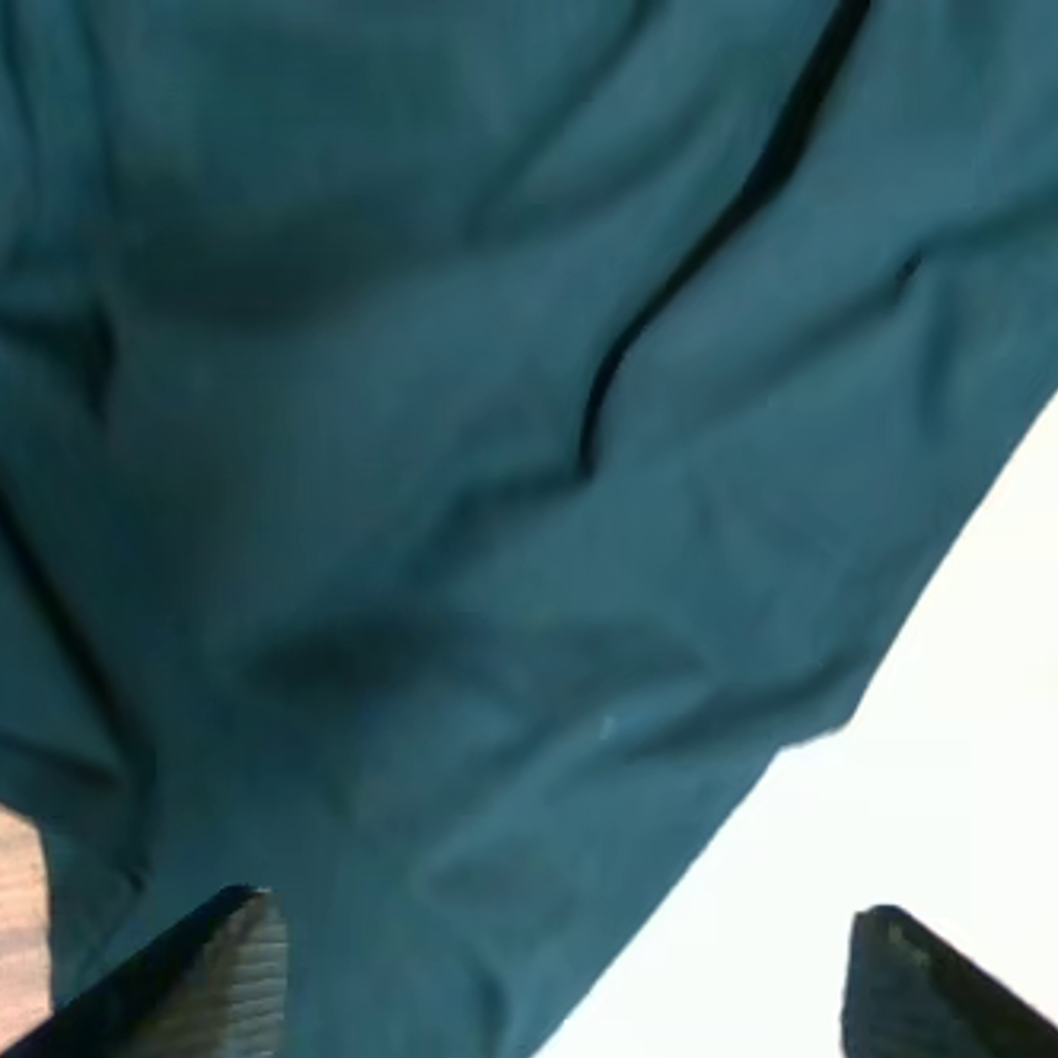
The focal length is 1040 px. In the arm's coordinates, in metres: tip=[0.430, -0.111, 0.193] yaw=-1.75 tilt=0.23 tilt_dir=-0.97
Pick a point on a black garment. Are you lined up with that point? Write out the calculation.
Black garment: at (291, 415)
Spot straight below the gripper: (446, 491)
Gap right in the picture ~ -0.039 m
Gap up in the picture ~ 0.020 m
Picture right, in the arm's axes = (cos(yaw), sin(yaw)) = (cos(-1.75), sin(-1.75)) = (-0.178, -0.984)
Picture up, in the arm's axes = (-sin(yaw), cos(yaw)) = (0.984, -0.178)
Move = gap right * picture right + gap up * picture up = -0.039 * (-0.178, -0.984) + 0.020 * (0.984, -0.178) = (0.027, 0.035) m
Target = tip + move = (0.430, -0.111) + (0.027, 0.035) = (0.457, -0.076) m
Distance to move = sqrt(0.027**2 + 0.035**2) = 0.044 m
Lined up (within 0.02 m)? 0.044 >= 0.02, so no
